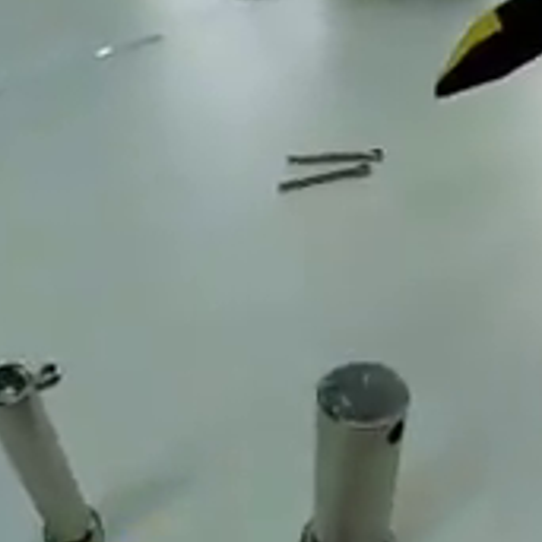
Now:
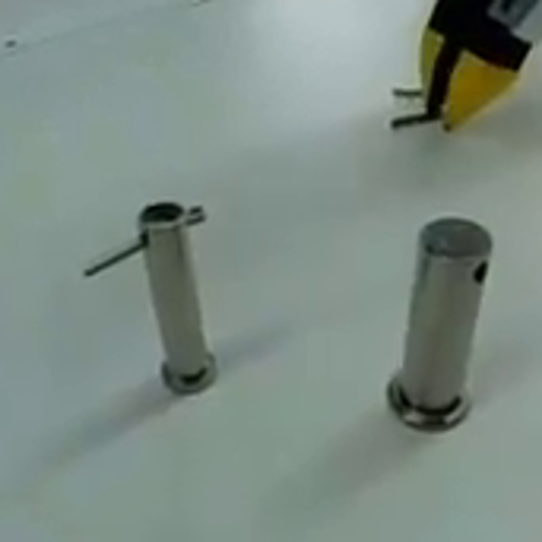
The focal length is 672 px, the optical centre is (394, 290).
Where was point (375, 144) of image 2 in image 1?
[268, 221]
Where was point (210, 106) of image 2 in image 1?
[90, 190]
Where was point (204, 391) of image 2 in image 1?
out of view
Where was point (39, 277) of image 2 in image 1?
out of view
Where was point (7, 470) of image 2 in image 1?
out of view
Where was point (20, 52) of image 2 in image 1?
out of view
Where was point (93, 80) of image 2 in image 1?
out of view
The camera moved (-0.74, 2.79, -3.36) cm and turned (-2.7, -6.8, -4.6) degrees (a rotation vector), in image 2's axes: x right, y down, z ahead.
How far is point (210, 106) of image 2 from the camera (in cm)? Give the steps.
Same point in image 1: (90, 190)
Lens distortion: too large to triangulate
Depth ≈ 36.4 cm
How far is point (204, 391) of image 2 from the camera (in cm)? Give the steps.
Same point in image 1: out of view, so can't triangulate
Depth ≈ 20.9 cm
